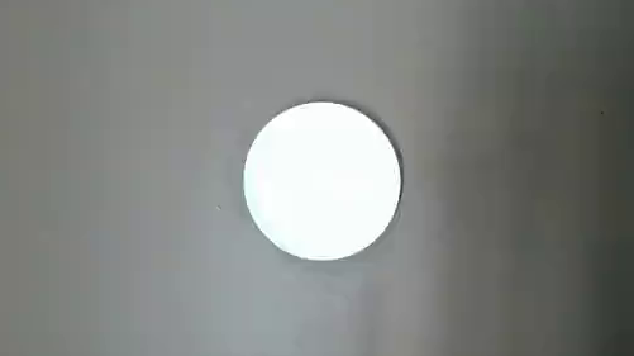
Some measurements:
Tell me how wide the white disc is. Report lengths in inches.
7.3

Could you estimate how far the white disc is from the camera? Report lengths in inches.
23.3

